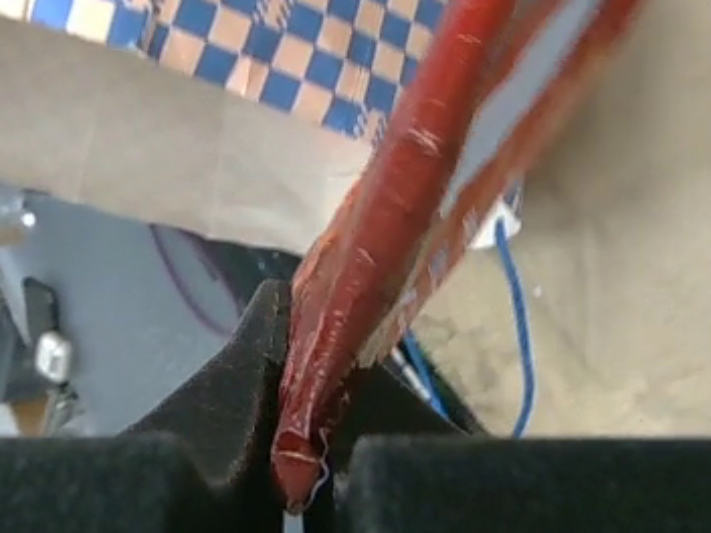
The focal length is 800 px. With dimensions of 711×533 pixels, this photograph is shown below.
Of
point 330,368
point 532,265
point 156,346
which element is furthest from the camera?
point 156,346

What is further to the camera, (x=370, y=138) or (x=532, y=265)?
(x=532, y=265)

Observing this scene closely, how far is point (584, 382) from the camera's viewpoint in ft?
1.448

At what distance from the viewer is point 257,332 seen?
0.113 m

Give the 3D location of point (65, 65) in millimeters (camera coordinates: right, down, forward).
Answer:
(-148, -102, 388)

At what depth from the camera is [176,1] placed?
229mm

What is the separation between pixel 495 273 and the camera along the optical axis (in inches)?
18.38

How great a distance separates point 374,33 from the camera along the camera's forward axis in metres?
0.266

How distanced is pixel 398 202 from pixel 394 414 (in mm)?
29

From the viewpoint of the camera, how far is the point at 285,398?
0.090 m

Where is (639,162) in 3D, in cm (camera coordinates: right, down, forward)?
(13.6, -5.0, 38.7)

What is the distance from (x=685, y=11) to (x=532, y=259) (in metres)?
0.152

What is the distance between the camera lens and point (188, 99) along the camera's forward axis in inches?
16.82

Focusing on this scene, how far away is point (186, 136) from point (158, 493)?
41.3cm

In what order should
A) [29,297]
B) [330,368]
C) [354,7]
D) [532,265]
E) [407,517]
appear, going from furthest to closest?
[29,297] → [532,265] → [354,7] → [330,368] → [407,517]

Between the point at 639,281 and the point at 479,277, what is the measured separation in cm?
10.1

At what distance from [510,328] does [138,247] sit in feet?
1.452

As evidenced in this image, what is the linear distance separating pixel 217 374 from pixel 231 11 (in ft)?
0.563

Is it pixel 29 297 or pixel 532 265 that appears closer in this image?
pixel 532 265

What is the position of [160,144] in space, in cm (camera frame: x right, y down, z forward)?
(-10.7, -6.7, 42.4)

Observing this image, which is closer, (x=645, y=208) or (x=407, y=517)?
(x=407, y=517)

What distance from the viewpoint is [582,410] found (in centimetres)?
44.5

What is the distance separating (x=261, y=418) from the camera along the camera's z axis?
3.30 inches
